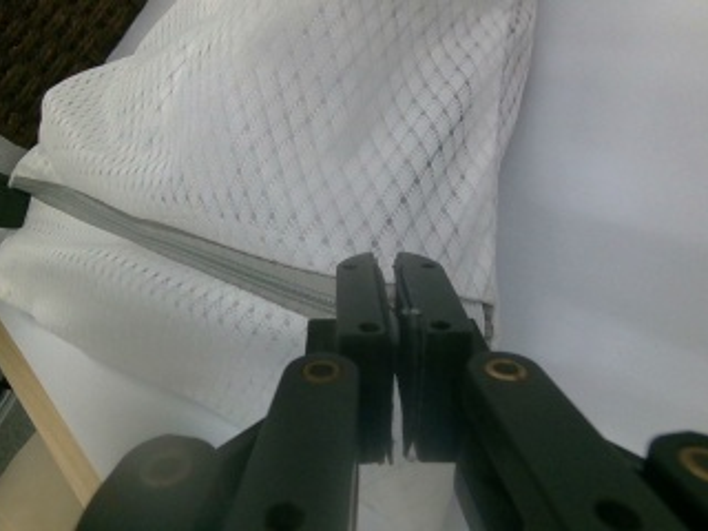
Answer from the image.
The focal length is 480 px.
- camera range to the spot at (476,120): 16.7 centimetres.
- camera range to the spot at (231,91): 18.1 centimetres.
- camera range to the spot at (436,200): 15.8 centimetres.
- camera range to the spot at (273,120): 17.5 centimetres.
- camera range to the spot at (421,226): 15.5 centimetres.
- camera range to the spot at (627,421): 14.0 centimetres.
